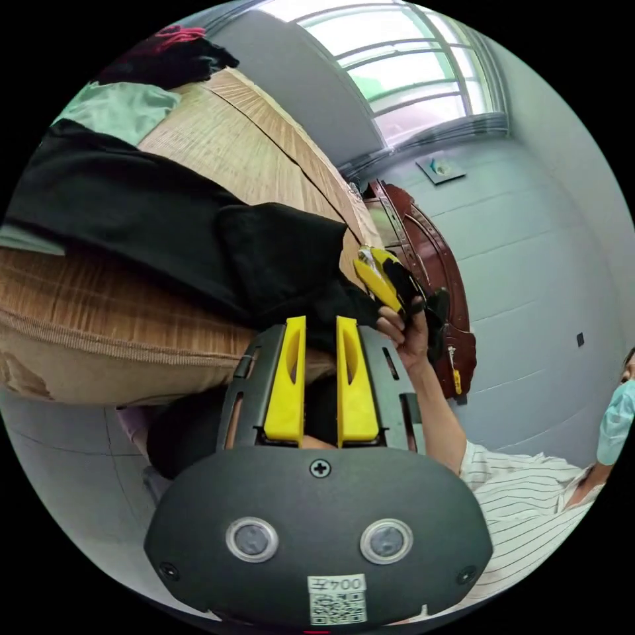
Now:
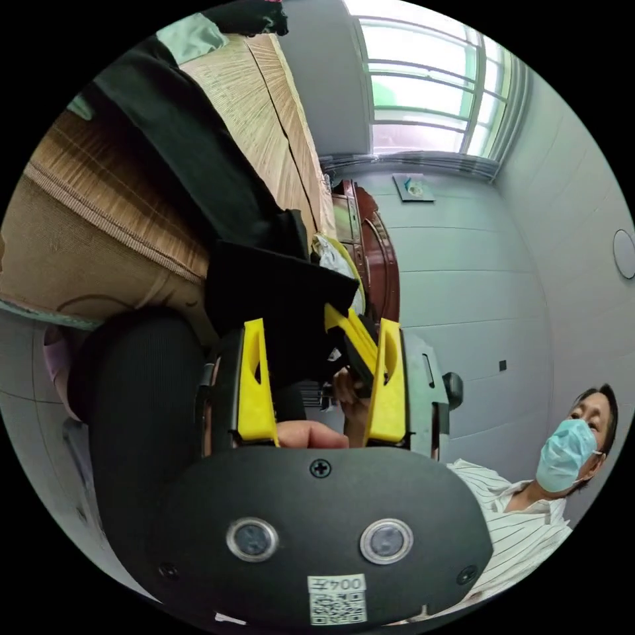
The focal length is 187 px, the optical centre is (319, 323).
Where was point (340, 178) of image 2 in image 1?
[366, 181]
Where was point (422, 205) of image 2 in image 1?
[455, 182]
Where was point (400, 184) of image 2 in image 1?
[426, 167]
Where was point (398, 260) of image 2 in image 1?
[451, 248]
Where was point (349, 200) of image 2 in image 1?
[383, 201]
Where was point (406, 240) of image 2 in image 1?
[452, 225]
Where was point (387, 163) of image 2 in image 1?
[405, 151]
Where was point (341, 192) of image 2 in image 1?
[372, 195]
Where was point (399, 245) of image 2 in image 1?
[446, 232]
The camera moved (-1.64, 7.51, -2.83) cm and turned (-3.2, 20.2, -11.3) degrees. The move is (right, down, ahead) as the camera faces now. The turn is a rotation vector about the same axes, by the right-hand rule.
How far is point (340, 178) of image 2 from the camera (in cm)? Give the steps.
Same point in image 1: (366, 181)
Lens distortion: too large to triangulate
Depth by eye ~ 231.5 cm
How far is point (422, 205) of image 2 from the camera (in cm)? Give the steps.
Same point in image 1: (455, 182)
Lens distortion: too large to triangulate
Depth by eye ~ 207.5 cm
